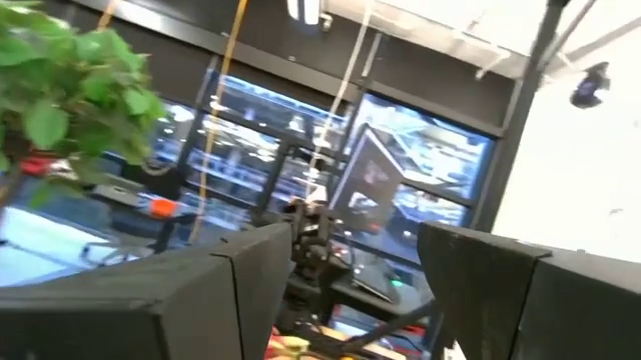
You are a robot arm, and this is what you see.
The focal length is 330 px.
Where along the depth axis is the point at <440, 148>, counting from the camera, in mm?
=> Maybe 2952 millimeters.
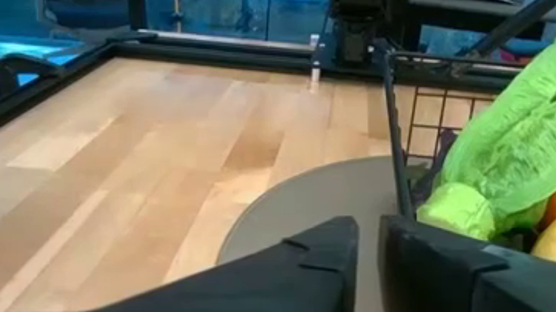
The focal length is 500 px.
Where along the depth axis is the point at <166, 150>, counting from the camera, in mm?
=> Maybe 587 millimeters.
